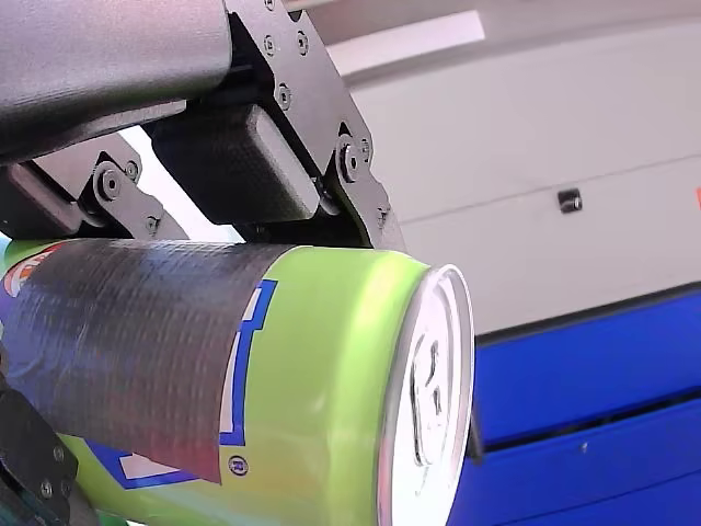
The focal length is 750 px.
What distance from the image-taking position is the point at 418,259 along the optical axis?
2478 millimetres

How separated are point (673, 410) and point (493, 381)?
30.00 inches

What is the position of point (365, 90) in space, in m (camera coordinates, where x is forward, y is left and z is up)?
(2.319, -0.215, 0.680)

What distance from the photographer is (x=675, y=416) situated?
2.475m

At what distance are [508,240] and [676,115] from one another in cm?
77.2

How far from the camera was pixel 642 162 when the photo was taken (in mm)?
2185

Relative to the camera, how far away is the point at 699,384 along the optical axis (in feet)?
7.891

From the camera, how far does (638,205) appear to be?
7.340 ft

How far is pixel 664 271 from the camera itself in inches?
90.30

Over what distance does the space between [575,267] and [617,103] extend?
1.944ft

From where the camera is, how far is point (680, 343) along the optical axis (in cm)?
236.9

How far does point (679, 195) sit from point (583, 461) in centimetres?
110.2

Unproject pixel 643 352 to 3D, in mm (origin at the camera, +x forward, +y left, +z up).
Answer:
(2414, -1254, -190)

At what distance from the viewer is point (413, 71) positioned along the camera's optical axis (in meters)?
2.304

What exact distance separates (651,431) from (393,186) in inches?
54.33

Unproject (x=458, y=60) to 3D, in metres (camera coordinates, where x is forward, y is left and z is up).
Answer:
(2.251, -0.519, 0.779)

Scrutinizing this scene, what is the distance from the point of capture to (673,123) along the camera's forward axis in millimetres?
2113

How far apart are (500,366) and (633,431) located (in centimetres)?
63.4
